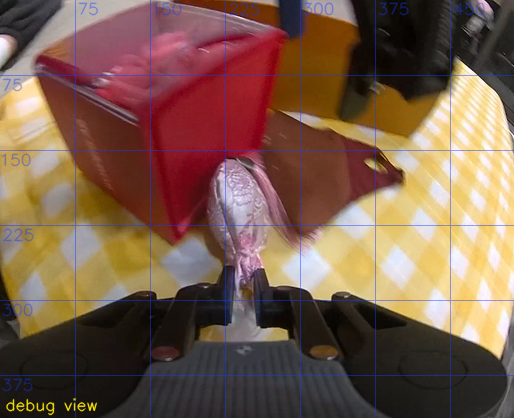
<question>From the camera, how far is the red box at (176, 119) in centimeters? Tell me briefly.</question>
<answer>Roughly 11 cm from the viewpoint.</answer>
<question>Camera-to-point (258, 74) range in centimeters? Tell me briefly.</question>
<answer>Around 15 cm.</answer>
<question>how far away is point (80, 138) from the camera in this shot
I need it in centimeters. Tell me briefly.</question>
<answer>Roughly 15 cm.</answer>
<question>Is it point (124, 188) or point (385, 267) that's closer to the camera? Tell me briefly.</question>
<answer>Going with point (124, 188).</answer>
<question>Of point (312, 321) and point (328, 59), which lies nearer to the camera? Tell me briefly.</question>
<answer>Point (312, 321) is closest.</answer>
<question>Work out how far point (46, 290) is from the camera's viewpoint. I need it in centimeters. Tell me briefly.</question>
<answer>Close to 14 cm.</answer>
